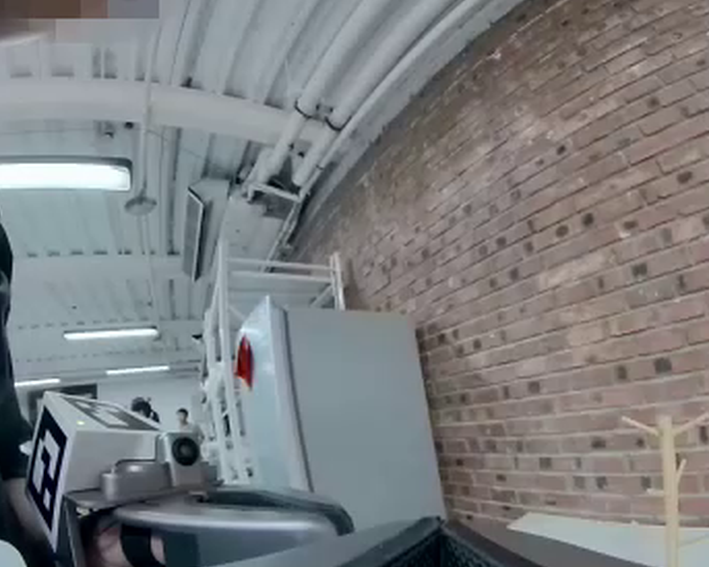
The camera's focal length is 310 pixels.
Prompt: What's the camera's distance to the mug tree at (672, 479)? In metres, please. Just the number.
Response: 0.239

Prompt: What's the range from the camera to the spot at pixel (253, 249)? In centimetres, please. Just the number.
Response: 277.4

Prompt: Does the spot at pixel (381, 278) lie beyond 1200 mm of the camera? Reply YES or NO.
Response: YES

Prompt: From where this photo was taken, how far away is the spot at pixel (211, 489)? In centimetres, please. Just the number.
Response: 16.0

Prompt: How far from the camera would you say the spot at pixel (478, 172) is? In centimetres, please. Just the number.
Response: 108.0

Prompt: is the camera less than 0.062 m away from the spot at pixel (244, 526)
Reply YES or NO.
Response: NO

